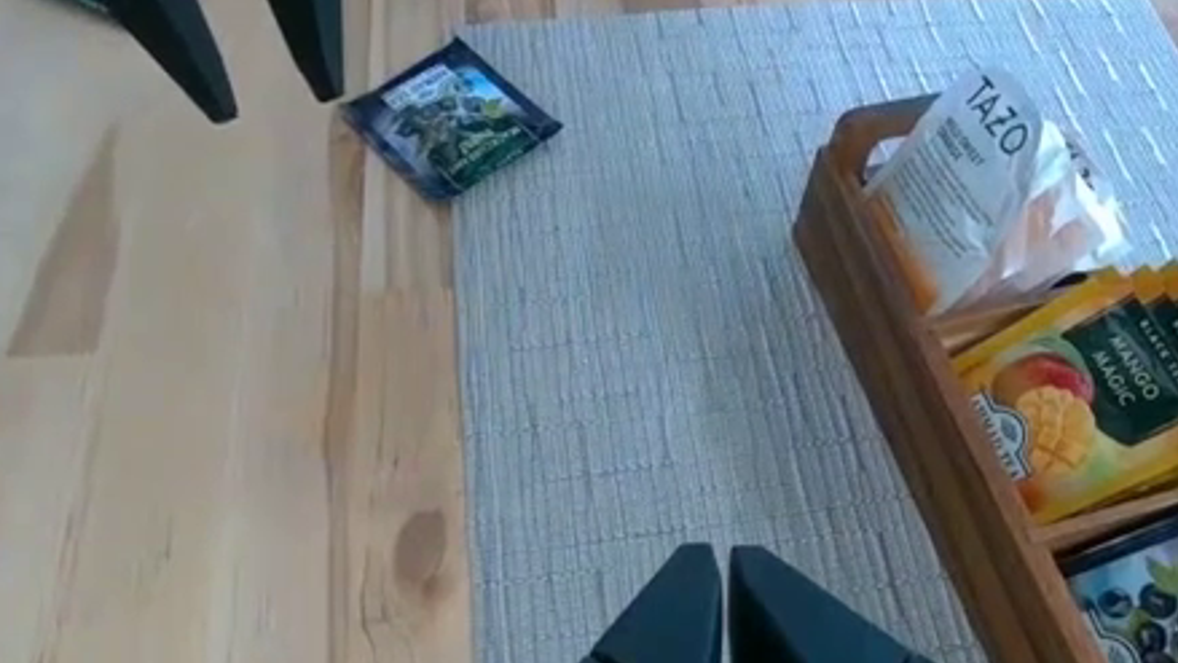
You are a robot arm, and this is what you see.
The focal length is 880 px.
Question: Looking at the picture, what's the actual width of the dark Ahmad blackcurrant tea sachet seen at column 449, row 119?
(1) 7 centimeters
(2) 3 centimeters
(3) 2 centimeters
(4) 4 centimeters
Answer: (1) 7 centimeters

